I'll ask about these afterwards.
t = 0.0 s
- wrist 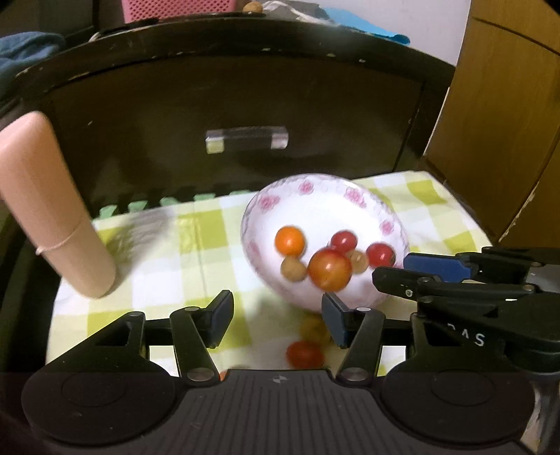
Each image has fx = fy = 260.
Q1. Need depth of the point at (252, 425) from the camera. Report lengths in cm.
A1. 4.4

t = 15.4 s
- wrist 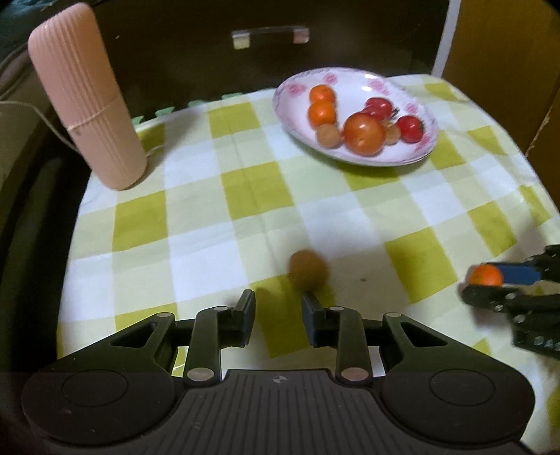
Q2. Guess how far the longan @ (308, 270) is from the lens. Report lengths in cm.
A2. 18.8

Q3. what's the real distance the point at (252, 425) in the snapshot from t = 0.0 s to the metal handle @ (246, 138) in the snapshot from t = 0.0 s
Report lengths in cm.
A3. 27.5

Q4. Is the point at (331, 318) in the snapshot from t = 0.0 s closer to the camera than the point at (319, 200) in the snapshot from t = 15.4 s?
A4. yes

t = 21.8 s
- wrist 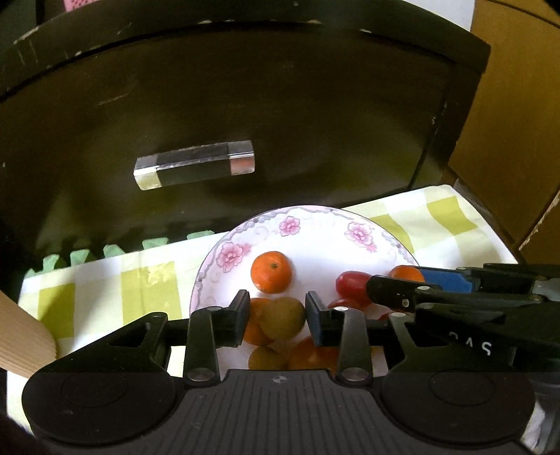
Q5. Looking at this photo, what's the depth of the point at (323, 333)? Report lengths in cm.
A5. 10.6

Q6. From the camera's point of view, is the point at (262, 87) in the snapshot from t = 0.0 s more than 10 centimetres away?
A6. yes

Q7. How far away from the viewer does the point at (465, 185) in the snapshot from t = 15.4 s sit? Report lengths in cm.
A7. 23.9

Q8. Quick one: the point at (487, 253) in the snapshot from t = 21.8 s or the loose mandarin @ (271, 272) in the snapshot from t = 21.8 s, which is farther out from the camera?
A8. point at (487, 253) in the snapshot from t = 21.8 s

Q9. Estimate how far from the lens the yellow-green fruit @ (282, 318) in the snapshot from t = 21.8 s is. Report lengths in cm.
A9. 15.4

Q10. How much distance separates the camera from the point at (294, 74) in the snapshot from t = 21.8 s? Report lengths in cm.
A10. 15.8

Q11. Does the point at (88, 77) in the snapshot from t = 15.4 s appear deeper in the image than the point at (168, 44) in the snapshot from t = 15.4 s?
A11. no

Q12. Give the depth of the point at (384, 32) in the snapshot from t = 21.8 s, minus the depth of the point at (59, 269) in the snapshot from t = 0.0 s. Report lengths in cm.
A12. -3.6

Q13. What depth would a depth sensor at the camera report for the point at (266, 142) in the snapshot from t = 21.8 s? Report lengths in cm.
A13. 19.8

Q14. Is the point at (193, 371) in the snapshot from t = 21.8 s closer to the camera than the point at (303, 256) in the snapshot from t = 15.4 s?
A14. yes

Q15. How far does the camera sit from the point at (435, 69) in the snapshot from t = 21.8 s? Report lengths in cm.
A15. 16.5

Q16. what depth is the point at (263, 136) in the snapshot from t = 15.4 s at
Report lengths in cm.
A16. 27.3

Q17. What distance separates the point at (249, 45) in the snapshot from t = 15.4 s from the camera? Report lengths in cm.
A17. 25.0

